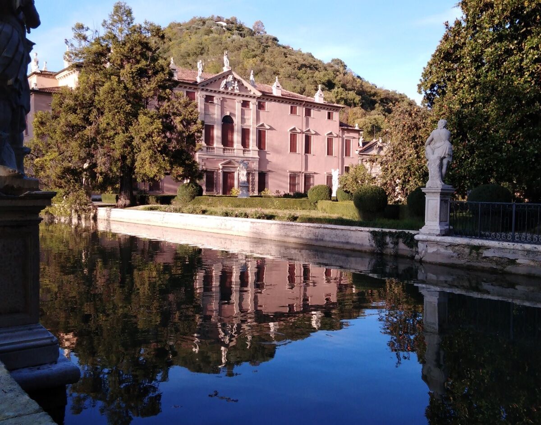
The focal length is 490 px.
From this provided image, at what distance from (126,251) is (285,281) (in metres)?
5.29

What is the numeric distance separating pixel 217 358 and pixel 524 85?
1461 centimetres

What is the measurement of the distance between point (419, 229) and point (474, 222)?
4.17 feet

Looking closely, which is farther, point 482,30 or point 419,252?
point 482,30

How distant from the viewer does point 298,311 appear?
630cm

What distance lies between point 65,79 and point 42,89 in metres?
3.45

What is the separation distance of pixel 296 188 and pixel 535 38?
95.8ft

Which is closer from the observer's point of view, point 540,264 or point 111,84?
point 540,264

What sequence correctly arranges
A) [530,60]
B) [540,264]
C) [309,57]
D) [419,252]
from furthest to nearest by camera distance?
[309,57] → [530,60] → [419,252] → [540,264]

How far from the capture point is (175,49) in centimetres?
6575

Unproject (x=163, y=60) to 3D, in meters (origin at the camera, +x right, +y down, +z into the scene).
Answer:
(-5.83, -8.29, 26.58)

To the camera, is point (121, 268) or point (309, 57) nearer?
point (121, 268)

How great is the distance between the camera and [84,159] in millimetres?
25031

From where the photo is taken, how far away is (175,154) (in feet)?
83.7

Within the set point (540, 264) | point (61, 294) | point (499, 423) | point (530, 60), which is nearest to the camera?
point (499, 423)

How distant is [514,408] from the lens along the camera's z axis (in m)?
3.59

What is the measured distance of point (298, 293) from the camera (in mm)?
7449

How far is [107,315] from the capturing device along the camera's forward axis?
19.2 ft

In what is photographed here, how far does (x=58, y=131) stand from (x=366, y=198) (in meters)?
16.2

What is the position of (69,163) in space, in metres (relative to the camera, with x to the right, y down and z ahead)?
(-10.02, -2.44, 24.27)

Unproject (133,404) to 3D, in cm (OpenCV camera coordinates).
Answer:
(-98, 138, 350)

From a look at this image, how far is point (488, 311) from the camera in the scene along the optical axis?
656 cm

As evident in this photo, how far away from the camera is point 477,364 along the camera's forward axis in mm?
4453
